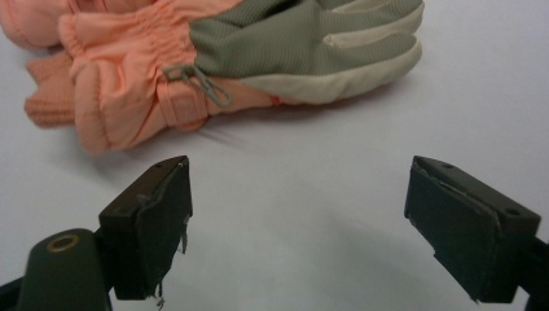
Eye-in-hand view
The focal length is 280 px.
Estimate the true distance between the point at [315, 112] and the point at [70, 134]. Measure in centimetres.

roughly 15.6 centimetres

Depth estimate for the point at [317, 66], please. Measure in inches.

Depth: 5.6 inches.

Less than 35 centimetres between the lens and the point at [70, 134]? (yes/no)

yes

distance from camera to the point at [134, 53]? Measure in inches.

Around 5.5 inches.

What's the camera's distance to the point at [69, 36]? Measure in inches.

5.6 inches from the camera.

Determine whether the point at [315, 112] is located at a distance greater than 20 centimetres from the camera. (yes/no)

no

